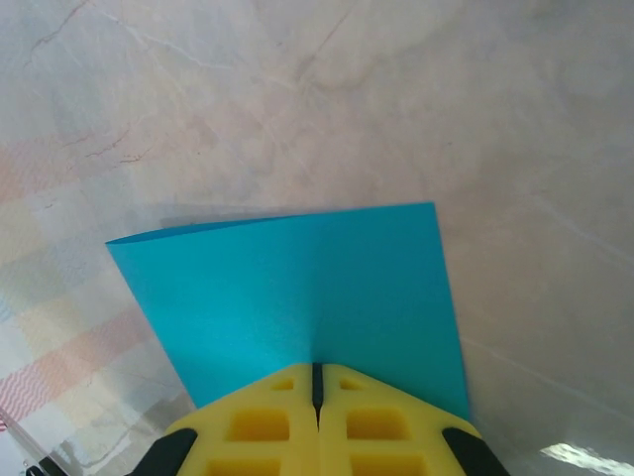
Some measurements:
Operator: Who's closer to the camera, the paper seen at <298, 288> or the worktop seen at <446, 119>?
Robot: worktop
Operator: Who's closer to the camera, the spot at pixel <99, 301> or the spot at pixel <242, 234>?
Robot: spot at pixel <242, 234>
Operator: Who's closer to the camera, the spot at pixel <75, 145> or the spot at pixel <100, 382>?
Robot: spot at pixel <75, 145>
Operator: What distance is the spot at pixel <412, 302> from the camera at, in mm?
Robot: 69
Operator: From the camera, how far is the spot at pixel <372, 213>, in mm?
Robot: 67
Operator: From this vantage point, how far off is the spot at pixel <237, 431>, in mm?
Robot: 70
